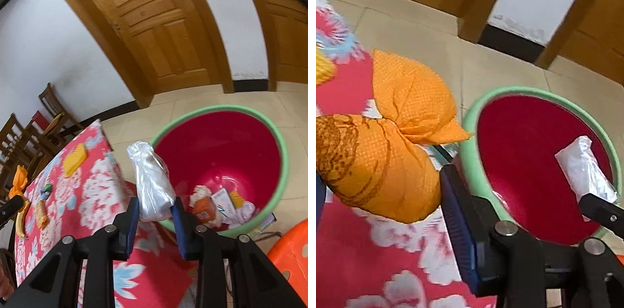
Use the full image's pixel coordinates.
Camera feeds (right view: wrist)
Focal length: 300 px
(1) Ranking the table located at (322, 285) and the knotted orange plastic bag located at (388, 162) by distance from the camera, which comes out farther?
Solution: the table
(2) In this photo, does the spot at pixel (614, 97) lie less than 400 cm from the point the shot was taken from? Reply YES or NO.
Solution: YES
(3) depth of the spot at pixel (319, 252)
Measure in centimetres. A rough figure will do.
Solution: 19 cm
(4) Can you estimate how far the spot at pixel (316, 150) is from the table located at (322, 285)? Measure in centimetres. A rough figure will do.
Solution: 13 cm
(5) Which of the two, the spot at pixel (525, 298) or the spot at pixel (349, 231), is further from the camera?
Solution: the spot at pixel (349, 231)
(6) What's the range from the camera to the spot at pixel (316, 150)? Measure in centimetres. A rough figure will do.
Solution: 10 cm
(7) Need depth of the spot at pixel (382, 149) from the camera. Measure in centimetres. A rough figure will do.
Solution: 11 cm
